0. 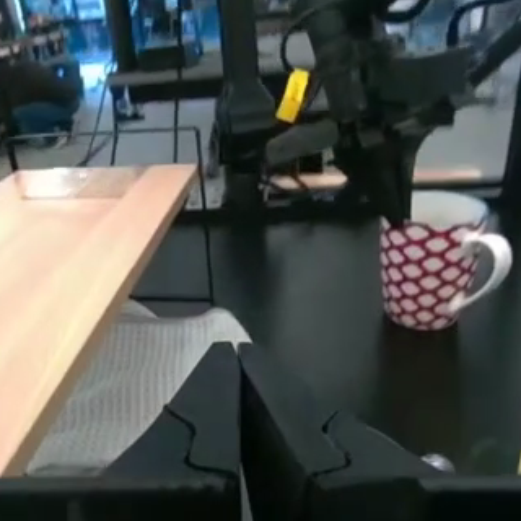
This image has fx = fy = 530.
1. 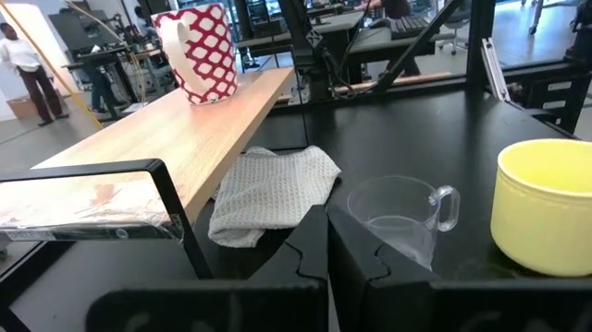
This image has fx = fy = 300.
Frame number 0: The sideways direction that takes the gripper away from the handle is left.
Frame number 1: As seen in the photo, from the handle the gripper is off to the right.
